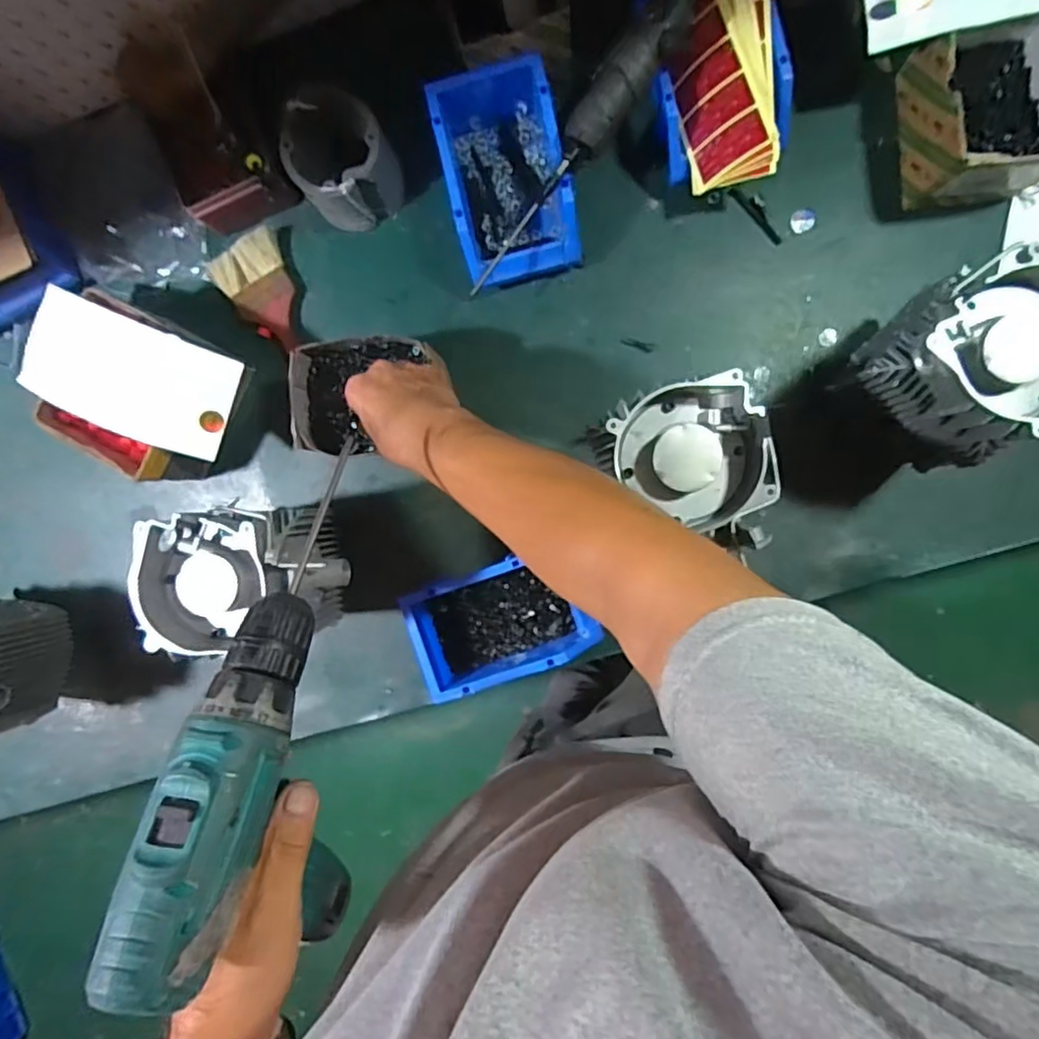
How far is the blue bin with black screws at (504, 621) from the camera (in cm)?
63.0
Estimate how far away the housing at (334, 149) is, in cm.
61.9
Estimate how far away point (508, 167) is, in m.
0.575
